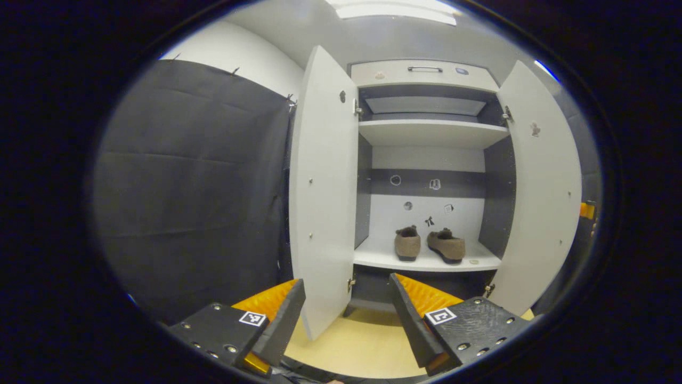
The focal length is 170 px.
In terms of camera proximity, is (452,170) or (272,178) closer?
(452,170)

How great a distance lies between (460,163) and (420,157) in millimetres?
215

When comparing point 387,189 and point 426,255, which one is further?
point 387,189

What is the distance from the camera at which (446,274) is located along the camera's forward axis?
0.561 metres

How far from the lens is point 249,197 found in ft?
3.119

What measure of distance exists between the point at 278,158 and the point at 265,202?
1.230 ft

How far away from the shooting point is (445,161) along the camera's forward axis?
0.714m

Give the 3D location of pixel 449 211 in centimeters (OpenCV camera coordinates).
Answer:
(52.7, 9.9, 71.0)

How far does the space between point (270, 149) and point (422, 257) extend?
3.850ft

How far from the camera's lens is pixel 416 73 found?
55.0 centimetres

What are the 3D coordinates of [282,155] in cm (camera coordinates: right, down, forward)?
(-44.7, -32.5, 119.0)

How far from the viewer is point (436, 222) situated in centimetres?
73.7

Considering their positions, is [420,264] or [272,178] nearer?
[420,264]

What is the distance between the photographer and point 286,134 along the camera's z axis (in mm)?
1224

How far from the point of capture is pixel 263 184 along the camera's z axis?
1047mm

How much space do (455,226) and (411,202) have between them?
27.3cm

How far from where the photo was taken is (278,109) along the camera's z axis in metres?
1.117
